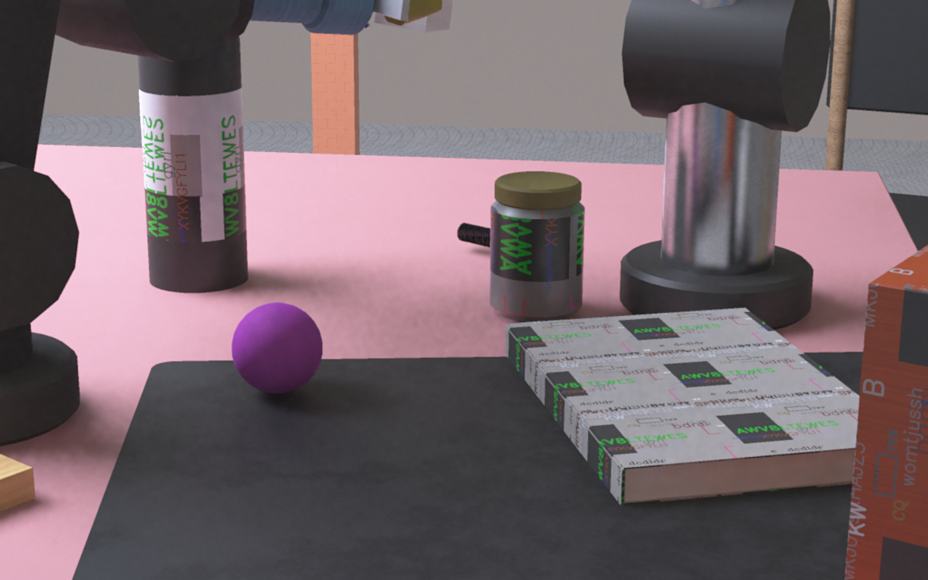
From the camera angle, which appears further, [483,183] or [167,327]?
[483,183]

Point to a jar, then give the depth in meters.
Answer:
(536, 246), 1.152 meters

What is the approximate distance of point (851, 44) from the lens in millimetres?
2619

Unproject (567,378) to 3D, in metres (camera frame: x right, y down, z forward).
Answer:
(0.063, 0.053, 0.996)

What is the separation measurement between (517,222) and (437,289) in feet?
0.41

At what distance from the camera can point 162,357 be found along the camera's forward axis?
43.23 inches

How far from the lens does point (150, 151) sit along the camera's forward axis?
121.9 centimetres

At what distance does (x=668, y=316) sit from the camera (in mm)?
1113

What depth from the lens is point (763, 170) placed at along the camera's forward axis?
115.3cm

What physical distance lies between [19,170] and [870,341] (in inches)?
18.95

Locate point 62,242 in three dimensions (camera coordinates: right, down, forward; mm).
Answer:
(-234, -28, 957)

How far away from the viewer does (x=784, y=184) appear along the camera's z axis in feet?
5.22

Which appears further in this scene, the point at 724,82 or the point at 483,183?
the point at 483,183

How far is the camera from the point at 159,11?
1033 mm

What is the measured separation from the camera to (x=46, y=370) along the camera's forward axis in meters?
0.97

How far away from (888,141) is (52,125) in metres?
2.77

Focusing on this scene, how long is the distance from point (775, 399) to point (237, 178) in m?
0.47

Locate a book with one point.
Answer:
(689, 403)

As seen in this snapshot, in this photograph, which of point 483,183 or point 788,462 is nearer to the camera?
point 788,462
